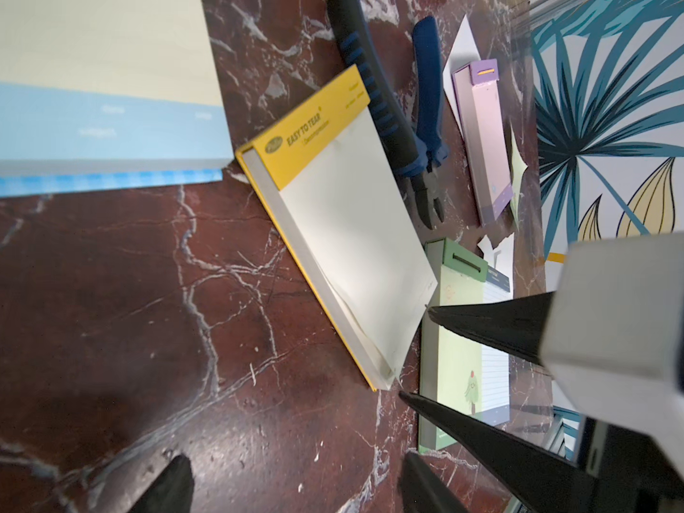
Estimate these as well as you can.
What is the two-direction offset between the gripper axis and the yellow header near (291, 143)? 0.001 m to the left, 0.076 m up
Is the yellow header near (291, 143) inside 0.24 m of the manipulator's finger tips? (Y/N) Y
